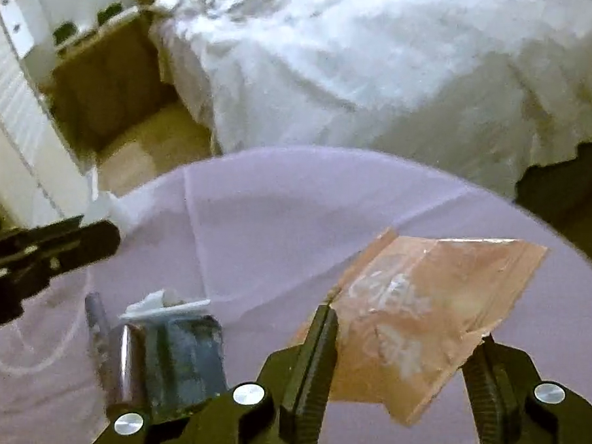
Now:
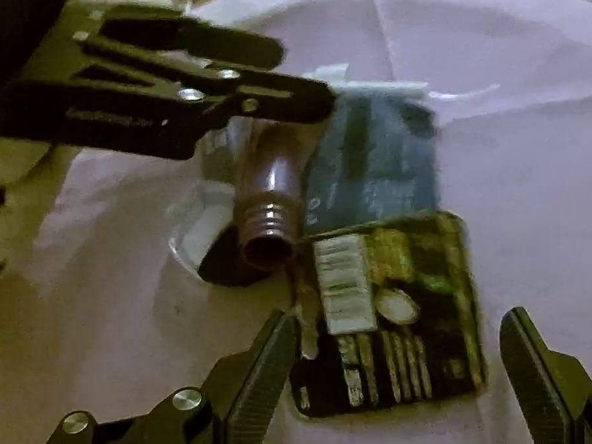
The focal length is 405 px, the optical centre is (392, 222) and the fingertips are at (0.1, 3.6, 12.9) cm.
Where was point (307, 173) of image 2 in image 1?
[144, 384]
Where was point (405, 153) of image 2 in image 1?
[194, 360]
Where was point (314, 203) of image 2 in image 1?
[154, 403]
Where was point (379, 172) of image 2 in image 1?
[183, 377]
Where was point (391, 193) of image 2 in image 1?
[193, 390]
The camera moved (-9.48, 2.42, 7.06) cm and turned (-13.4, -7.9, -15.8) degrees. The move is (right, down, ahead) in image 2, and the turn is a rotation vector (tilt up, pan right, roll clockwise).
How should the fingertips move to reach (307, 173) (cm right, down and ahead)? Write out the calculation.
Same point in image 1: (144, 384)
Lens distortion: too large to triangulate
Depth by eye: about 15.0 cm
Right of the camera = (x - centre x) * depth / focal length = (307 - 392) * 15.0 / 405 = -3.1 cm
Down from the camera = (y - centre y) * depth / focal length = (173 - 222) * 15.0 / 405 = -1.8 cm
Offset = (right, down, depth) - fingertips = (-3.1, -1.8, 15.0) - (0.1, 3.6, 12.9) = (-3.2, -5.4, 2.1) cm
If I closed now, would that point be between the fingertips? no
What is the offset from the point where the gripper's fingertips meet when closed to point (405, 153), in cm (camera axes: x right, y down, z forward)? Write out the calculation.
Same point in image 1: (194, 360)
Lens distortion: too large to triangulate
Depth by eye: about 15.7 cm
Right of the camera = (x - centre x) * depth / focal length = (405 - 392) * 15.7 / 405 = 0.5 cm
Down from the camera = (y - centre y) * depth / focal length = (153 - 222) * 15.7 / 405 = -2.7 cm
Offset = (right, down, depth) - fingertips = (0.5, -2.7, 15.7) - (0.1, 3.6, 12.9) = (0.4, -6.3, 2.8) cm
If I closed now, would that point be between the fingertips? no
